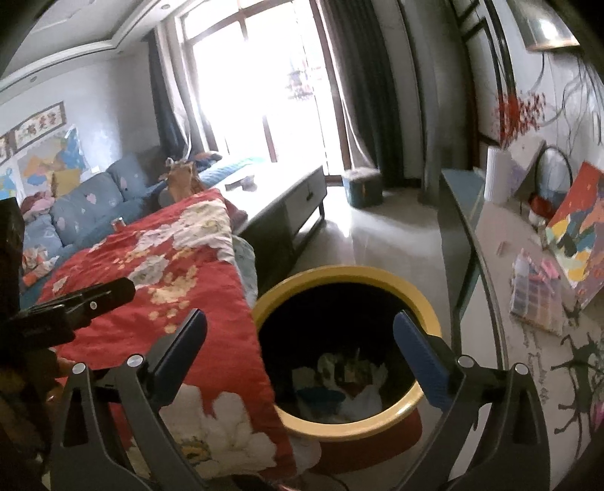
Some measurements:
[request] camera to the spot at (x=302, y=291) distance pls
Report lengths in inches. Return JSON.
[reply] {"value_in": 14.8}
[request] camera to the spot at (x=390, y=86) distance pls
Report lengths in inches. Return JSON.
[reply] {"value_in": 53.8}
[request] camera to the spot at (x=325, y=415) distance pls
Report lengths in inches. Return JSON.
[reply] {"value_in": 13.7}
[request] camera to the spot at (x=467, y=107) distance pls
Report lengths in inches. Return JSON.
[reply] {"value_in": 40.8}
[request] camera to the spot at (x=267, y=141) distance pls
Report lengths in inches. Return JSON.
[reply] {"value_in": 90.0}
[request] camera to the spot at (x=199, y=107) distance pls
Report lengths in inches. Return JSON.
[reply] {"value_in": 88.0}
